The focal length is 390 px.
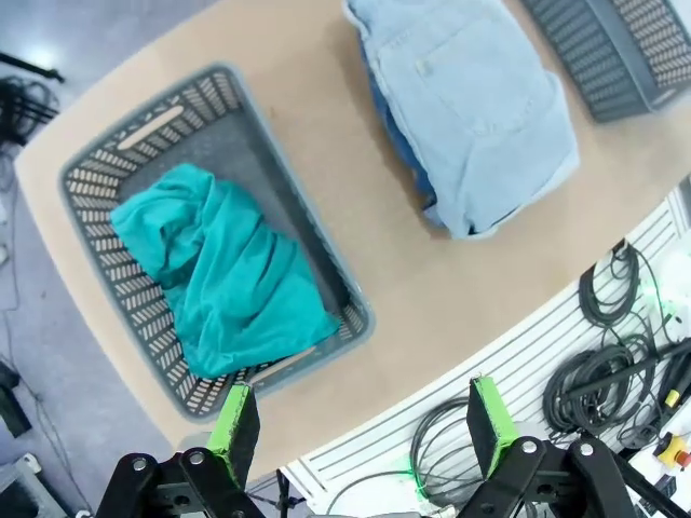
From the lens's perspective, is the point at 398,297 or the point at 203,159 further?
the point at 398,297

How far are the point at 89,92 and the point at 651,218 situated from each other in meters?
1.061

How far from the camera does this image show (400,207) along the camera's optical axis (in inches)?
18.92

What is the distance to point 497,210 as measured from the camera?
16.01 inches

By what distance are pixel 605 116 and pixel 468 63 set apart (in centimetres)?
26.6

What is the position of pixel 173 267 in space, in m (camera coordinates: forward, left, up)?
(0.394, 0.182, -0.007)

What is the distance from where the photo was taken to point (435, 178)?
39.6cm

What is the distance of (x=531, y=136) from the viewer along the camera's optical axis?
0.386m

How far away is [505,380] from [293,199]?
0.510 meters

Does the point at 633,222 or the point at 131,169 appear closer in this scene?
the point at 131,169

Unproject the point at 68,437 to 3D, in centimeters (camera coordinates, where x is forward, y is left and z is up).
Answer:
(128.2, 119.6, -76.8)

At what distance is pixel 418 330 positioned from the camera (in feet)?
1.635

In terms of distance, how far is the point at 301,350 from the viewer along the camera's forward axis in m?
0.406

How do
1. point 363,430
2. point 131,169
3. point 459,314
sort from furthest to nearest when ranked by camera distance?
point 363,430 → point 459,314 → point 131,169

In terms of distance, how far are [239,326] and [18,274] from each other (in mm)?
1467

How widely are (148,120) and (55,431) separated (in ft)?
5.491

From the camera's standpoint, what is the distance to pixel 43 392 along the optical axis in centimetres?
125.8

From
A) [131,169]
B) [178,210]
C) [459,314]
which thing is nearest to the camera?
[178,210]

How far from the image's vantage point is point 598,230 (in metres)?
0.507

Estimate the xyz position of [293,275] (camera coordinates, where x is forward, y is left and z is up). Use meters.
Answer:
(0.416, 0.054, -0.016)

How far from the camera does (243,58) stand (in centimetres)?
44.6

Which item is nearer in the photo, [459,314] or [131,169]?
[131,169]

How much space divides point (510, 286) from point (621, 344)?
1.351 feet
